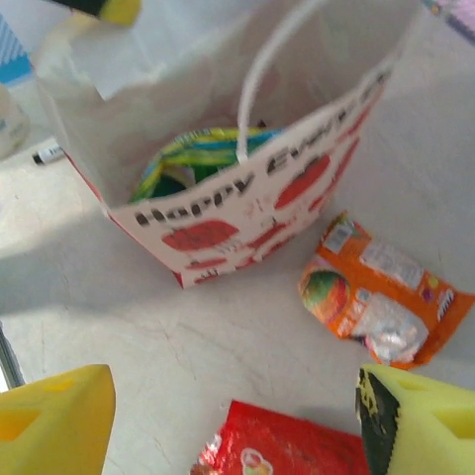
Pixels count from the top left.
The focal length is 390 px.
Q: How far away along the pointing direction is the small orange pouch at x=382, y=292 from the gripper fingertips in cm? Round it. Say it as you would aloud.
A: Twenty-four centimetres
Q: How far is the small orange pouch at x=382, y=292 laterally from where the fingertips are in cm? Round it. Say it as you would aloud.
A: Right fourteen centimetres
